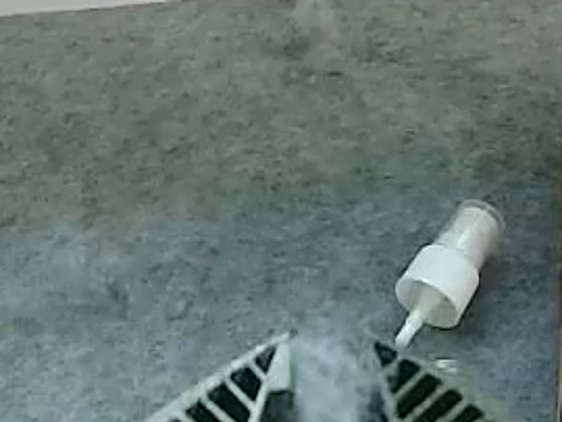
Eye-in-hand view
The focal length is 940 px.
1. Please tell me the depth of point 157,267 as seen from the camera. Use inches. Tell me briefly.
In camera coordinates, point 157,267 has a depth of 13.2 in.
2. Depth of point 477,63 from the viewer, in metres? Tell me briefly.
The distance between the lens and point 477,63 is 0.398 m.
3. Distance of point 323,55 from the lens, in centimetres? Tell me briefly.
Point 323,55 is at a depth of 41.6 cm.
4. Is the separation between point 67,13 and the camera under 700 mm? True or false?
True.
